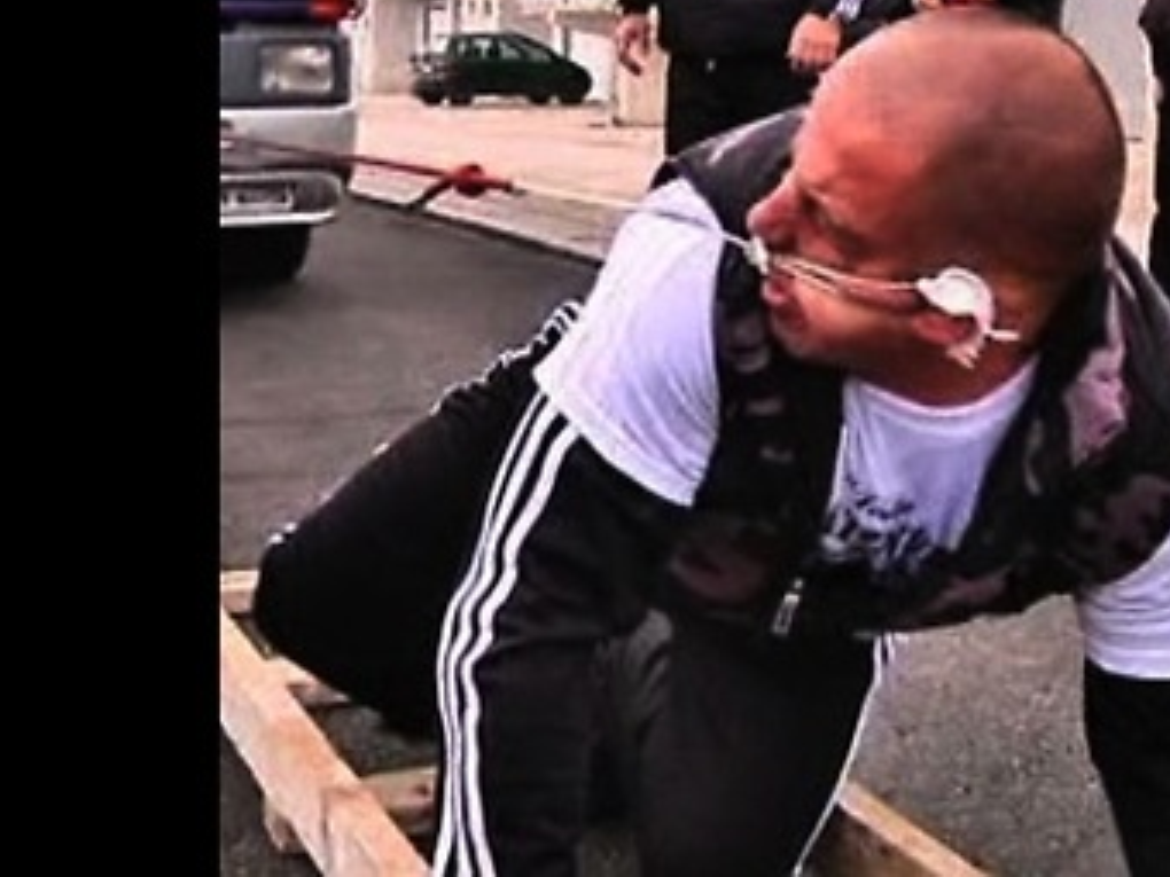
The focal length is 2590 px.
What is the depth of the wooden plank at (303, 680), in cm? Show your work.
Edges: (269, 659), (343, 705)
Physical span ≈ 11.7 cm
Span in the image = √((343 − 269)² + (705 − 659)²) = 87 px
Distance = focal length × physical span / span in the image = 2590 × 11.7 / 87 = 348.3 cm
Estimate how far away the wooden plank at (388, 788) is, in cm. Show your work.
Edges: (262, 819), (435, 803)
Physical span ≈ 21.2 cm
Span in the image = √((435 − 262)² + (819 − 803)²) = 174 px
Distance = focal length × physical span / span in the image = 2590 × 21.2 / 174 = 315.6 cm
